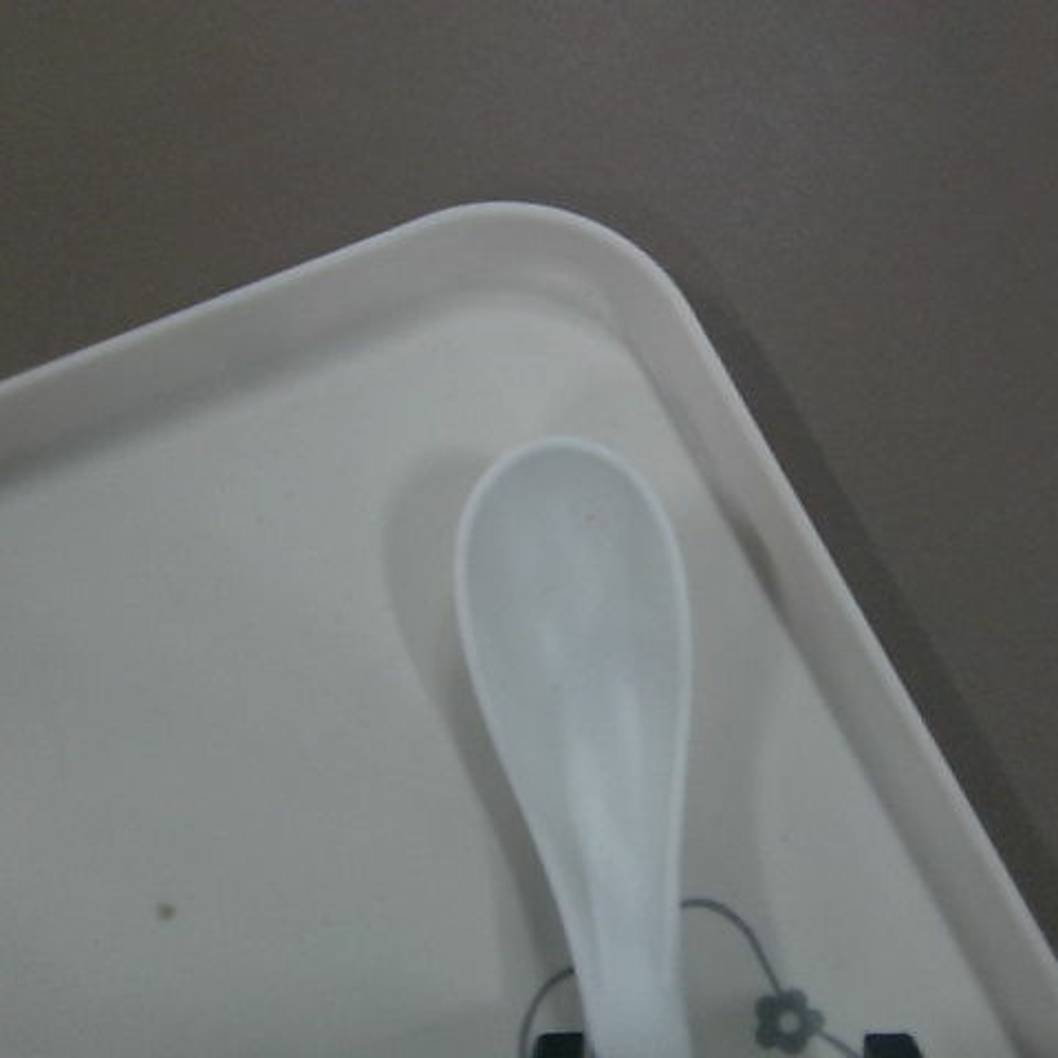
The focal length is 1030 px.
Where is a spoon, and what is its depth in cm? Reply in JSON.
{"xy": [571, 583], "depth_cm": 16.9}
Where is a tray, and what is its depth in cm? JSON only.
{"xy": [239, 836], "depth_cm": 16.1}
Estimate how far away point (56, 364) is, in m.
0.17
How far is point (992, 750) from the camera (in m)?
0.18
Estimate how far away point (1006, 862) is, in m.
0.17
